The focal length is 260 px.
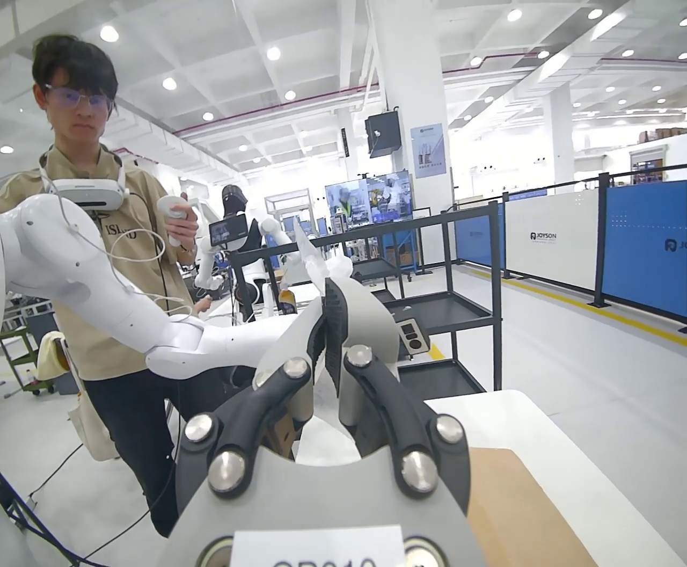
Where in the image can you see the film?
(312,257)

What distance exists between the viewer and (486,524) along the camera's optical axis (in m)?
0.271

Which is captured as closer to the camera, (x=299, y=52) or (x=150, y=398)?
(x=150, y=398)

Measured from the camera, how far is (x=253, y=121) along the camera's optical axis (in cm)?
483.0

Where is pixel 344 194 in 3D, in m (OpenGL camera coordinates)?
(0.107, 1.230, -3.289)

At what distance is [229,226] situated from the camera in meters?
1.460

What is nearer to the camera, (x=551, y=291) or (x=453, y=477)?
(x=453, y=477)

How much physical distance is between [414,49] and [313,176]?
3.080 m

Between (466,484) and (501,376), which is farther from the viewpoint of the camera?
(501,376)

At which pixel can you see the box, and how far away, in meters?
(516, 499), 0.300 meters

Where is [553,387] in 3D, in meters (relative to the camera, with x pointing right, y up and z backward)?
(1.244, -0.534, -1.448)

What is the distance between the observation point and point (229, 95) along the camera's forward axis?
4186mm

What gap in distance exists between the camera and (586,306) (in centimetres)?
224.8

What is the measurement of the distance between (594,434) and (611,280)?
1.721m

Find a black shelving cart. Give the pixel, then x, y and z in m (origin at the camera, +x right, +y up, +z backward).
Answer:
(461, 300), at (0.473, -0.034, -0.981)

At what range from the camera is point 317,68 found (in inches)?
159.46

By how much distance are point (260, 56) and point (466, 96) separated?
3.884 metres

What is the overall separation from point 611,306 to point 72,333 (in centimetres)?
344.8

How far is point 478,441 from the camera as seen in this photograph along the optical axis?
58.0cm

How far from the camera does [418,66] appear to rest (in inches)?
128.00
